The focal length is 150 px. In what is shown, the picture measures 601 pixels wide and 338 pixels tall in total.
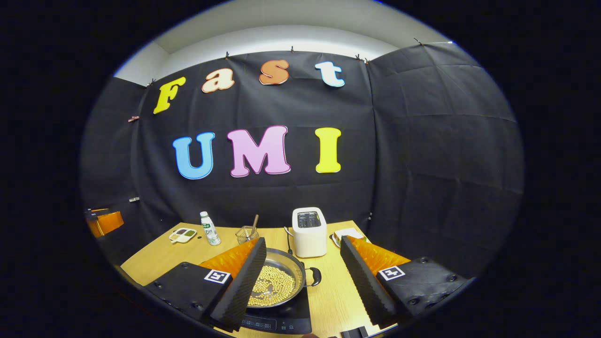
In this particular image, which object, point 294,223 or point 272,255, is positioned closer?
point 272,255

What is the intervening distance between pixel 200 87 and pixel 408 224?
1.782 metres

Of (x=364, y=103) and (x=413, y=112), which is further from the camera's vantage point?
(x=364, y=103)

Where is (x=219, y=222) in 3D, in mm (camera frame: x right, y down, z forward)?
(-572, 395, 890)

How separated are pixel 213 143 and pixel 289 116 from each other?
0.527 metres

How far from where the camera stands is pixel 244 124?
855 mm

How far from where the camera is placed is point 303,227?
50.8cm

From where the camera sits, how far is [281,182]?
92.3 centimetres

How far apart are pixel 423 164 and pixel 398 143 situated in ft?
0.764

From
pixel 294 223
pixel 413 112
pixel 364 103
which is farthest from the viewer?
pixel 364 103

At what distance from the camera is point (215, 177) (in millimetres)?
854

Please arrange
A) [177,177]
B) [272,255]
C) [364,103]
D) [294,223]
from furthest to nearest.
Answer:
[364,103], [177,177], [294,223], [272,255]

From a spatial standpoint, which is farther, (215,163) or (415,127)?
(215,163)

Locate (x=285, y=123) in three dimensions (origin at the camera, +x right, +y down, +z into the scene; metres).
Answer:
(-0.101, -0.349, 0.888)

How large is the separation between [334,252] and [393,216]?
22.31 inches

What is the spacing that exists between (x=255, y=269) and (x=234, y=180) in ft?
2.896

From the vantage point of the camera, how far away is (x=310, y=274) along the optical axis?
1.336 feet

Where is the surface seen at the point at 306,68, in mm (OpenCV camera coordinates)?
(40, -899, 878)

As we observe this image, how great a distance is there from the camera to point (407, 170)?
29.51 inches

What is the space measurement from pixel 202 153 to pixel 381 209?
1.286 metres

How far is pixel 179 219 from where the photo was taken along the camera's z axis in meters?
0.779

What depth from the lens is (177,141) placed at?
740 mm

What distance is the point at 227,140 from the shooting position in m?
0.849
